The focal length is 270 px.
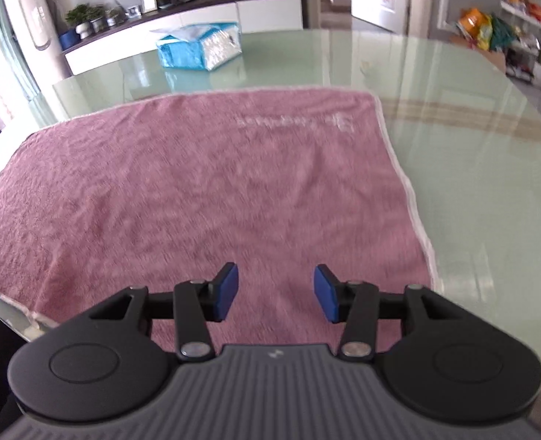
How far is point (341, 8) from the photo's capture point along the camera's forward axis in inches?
84.94

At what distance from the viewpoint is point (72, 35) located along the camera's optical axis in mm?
1488

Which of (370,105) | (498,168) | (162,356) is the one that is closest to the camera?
(162,356)

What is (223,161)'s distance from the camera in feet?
0.851

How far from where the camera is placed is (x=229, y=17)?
129.1 cm

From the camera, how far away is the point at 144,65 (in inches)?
18.88

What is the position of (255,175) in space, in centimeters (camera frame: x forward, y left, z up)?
(24.3, 1.3, 4.0)

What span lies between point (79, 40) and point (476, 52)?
2.702 m

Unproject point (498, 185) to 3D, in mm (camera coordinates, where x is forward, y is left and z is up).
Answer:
(207, -232, 32)

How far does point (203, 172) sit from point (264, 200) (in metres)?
0.072

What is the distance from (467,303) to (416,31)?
2.195 m

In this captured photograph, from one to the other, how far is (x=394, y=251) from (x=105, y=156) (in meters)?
0.332

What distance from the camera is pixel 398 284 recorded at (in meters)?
0.170

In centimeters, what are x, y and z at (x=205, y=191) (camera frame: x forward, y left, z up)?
(23.9, 5.8, 2.5)

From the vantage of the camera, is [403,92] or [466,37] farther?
[466,37]

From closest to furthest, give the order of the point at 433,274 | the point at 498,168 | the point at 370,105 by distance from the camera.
the point at 433,274 < the point at 498,168 < the point at 370,105

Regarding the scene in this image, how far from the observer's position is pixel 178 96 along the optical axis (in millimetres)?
355

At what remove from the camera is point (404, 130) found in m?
0.264

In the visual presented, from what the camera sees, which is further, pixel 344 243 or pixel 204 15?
pixel 204 15

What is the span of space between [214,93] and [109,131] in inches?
6.31

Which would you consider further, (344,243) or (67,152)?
(67,152)

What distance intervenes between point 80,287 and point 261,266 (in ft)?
0.522

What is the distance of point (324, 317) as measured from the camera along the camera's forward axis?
0.164 meters
